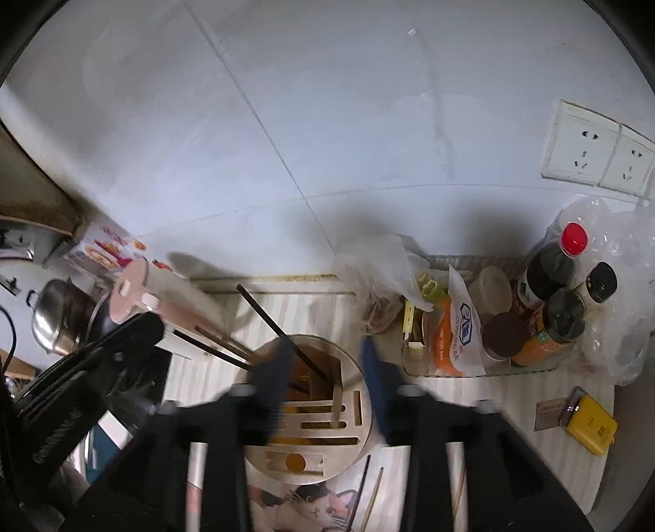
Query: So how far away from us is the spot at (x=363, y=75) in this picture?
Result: 0.139 m
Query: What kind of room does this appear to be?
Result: A kitchen.
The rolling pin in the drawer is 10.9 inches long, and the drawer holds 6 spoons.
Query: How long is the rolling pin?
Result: The rolling pin is 10.9 inches long.
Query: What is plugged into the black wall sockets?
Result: The sockets are white, with nothing plugged in.
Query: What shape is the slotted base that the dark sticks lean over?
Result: The slotted base is round.
